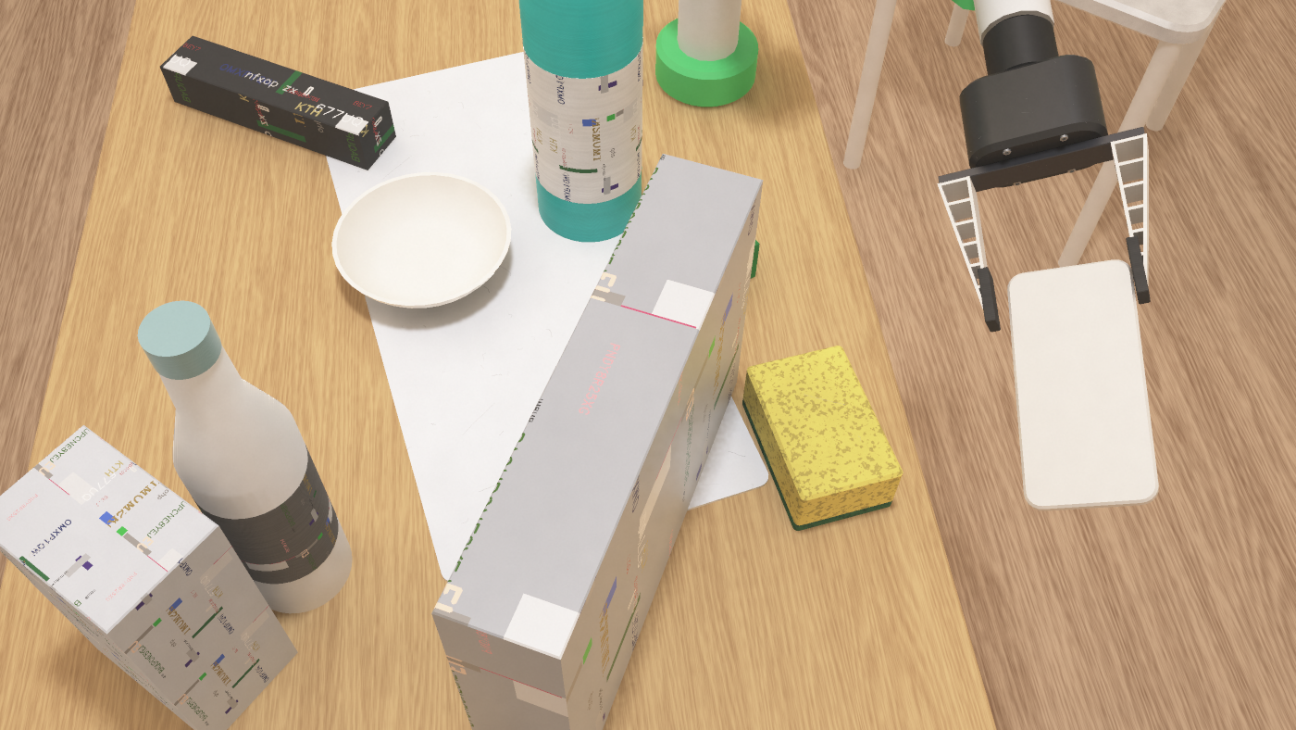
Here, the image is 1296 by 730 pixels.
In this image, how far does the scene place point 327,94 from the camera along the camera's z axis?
2.820ft

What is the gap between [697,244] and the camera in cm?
57.7

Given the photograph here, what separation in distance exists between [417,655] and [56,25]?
189.3 cm

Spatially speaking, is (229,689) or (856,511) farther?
(856,511)

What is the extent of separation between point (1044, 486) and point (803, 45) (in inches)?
61.59

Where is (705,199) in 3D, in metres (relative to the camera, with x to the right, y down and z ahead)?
(0.030, -0.085, 0.595)

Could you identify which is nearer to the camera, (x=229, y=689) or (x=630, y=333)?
(x=630, y=333)

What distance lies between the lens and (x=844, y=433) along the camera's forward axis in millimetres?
689

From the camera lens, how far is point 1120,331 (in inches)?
26.28

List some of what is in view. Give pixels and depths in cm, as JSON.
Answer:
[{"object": "bottle", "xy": [246, 464], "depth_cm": 54.3}, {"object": "bowl", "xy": [421, 239], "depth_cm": 82.0}]

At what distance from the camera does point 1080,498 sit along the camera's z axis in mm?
646

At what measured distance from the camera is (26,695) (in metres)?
0.632

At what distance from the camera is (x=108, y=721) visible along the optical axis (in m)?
0.624

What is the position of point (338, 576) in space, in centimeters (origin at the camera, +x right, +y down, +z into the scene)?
(-17.8, 12.1, 66.1)

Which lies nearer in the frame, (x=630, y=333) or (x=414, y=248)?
(x=630, y=333)

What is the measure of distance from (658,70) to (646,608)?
454 mm

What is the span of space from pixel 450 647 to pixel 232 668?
17.4 centimetres

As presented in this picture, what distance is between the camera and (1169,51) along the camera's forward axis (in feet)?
4.710
